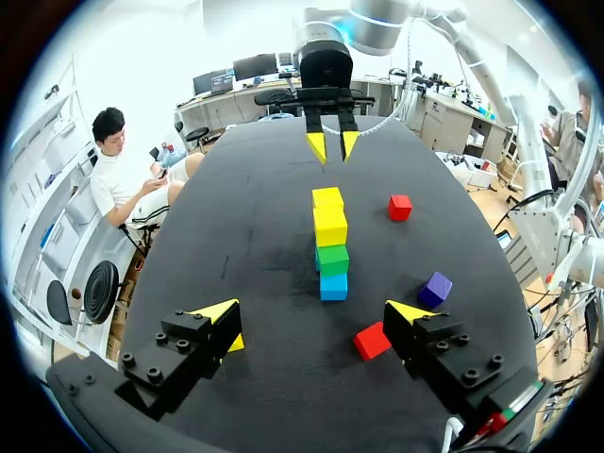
[request] Suppose I mirror this picture across its vertical axis. Would the purple cube @ (437, 288) then appear on the right or left?
[reply] Left
[request] Where would the purple cube @ (437, 288) land, bottom or top, once the image is given a quarter-turn counterclockwise?
[reply] Top
